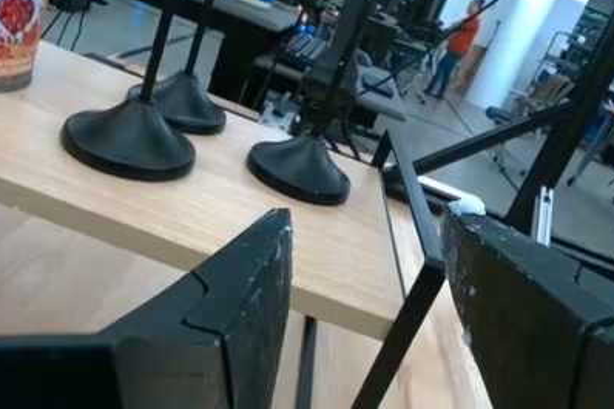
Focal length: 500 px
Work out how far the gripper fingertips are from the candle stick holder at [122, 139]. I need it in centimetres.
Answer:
The fingertips are 17.8cm from the candle stick holder at [122, 139].
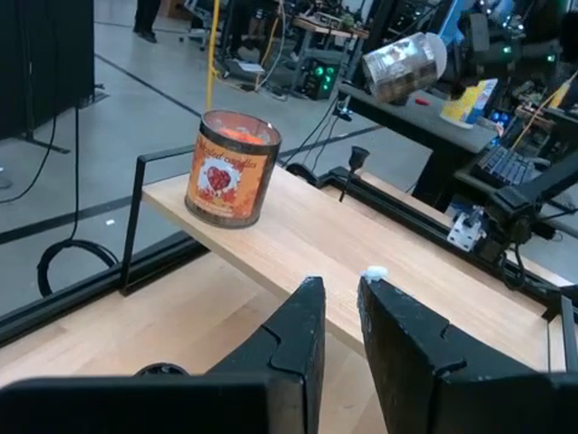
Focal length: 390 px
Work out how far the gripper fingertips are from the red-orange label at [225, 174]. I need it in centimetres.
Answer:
The fingertips are 25.3cm from the red-orange label at [225, 174].
